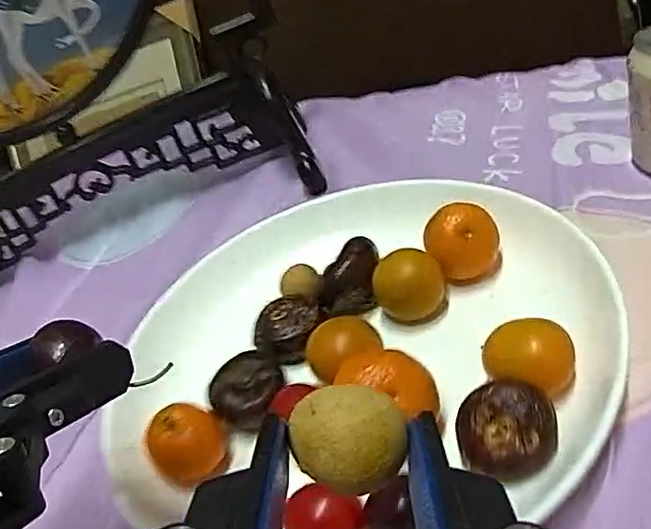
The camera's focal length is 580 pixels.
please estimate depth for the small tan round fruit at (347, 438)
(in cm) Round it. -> 12
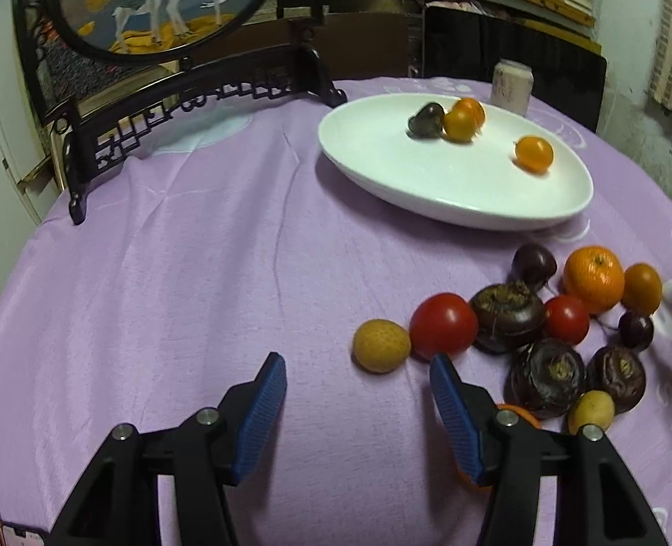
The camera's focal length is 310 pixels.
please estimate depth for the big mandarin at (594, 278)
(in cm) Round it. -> 13
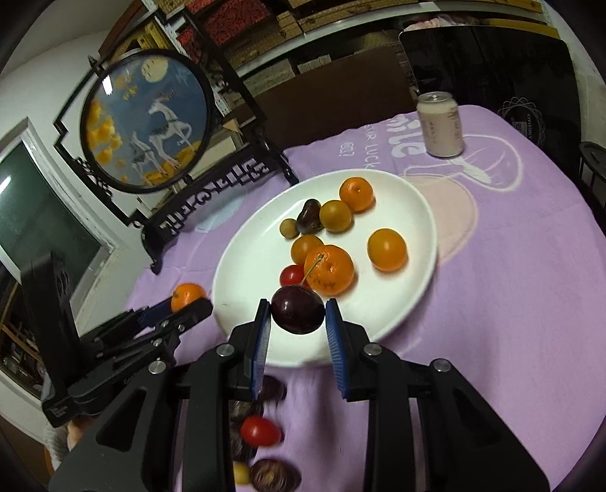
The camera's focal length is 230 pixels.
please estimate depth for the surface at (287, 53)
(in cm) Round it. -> 79
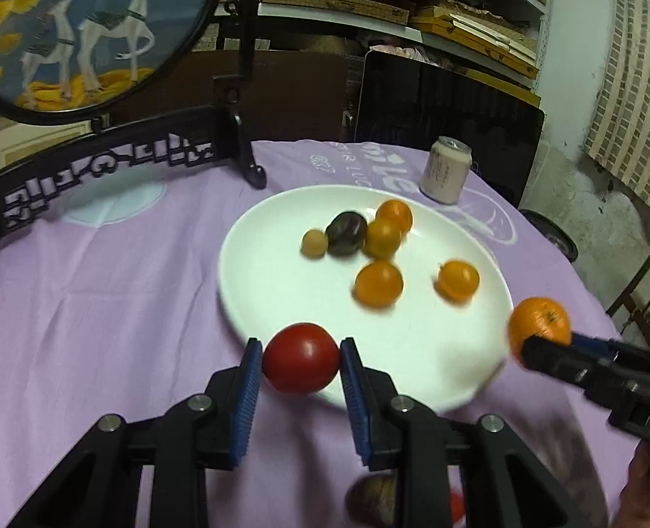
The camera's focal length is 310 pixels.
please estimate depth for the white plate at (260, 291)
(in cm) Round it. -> 23
